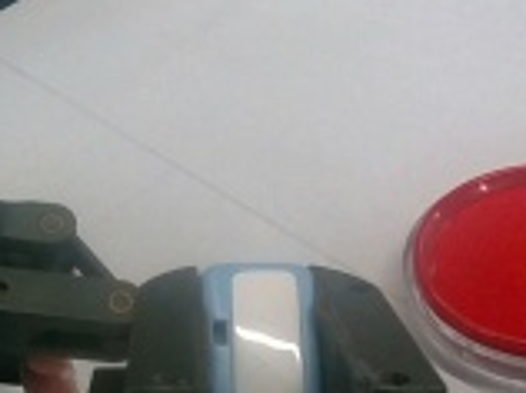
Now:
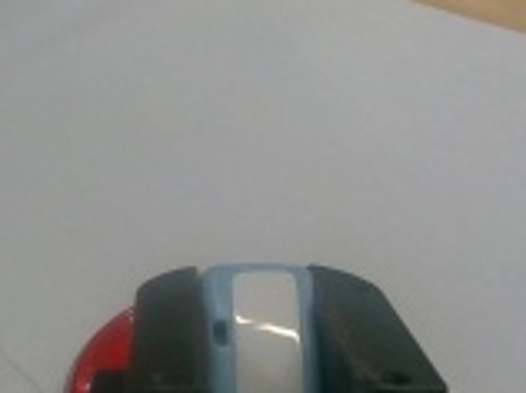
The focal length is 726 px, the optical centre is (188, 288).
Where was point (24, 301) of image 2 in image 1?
[322, 203]
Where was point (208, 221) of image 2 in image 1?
[501, 112]
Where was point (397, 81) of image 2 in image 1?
out of view
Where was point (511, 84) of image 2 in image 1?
out of view
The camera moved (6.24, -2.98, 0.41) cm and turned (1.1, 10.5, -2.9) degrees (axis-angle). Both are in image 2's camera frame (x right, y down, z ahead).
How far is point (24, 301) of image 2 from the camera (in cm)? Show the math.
Same point in image 1: (322, 203)
Lens distortion: small
With the camera's turn undone = (322, 203) rotated by (-1.1, -10.5, 2.9) degrees = (191, 222)
Shift in x = 191 - 24 = 167 px
Pixels from centre = 191 - 188 = 3 px
Depth = (focal length * move right - pixels from centre * move ahead) / shift = (726 * 6.24 - 3 * 0.41) / 167 = (4530.24 - 1.23) / 167 = 4529.01 / 167 = 27.1 cm
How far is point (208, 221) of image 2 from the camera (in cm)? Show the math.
Same point in image 1: (501, 112)
Lens distortion: small
With the camera's turn undone = (501, 112) rotated by (-1.1, -10.5, 2.9) degrees = (360, 148)
Shift in x = 360 - 208 = 152 px
Pixels from centre = 360 - 188 = 172 px
Depth = (focal length * move right - pixels from centre * move ahead) / shift = (726 * 6.24 - 172 * 0.41) / 152 = (4530.24 - 70.52) / 152 = 4459.72 / 152 = 29.3 cm
